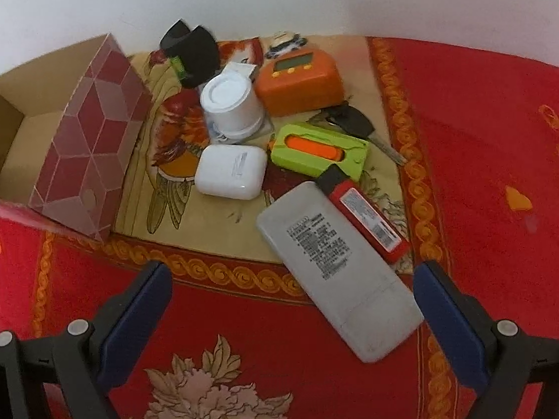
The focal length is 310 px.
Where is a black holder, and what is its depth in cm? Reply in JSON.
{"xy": [192, 50], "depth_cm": 27.6}
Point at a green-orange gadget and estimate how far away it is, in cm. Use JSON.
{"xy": [319, 152], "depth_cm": 24.5}
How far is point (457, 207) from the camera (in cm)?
22.7
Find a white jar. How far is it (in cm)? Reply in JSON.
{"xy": [229, 105], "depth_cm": 23.4}
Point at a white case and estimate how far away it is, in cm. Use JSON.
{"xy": [232, 171], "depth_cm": 24.3}
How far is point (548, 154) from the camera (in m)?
0.232
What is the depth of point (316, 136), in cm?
24.9
